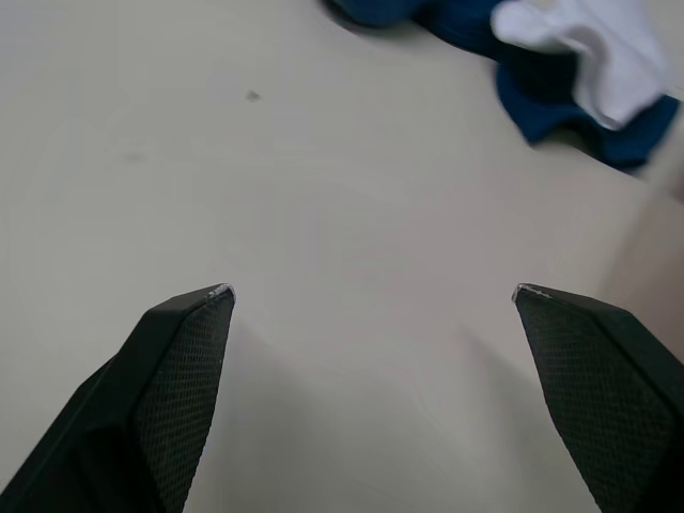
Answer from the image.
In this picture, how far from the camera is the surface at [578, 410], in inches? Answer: About 3.0in.
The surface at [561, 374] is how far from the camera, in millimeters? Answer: It's roughly 81mm from the lens.
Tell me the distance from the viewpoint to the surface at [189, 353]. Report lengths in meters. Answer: Close to 0.074m.
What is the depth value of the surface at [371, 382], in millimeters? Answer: That's 117mm.
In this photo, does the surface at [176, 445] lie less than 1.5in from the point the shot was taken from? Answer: no
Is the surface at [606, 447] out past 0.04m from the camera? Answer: yes
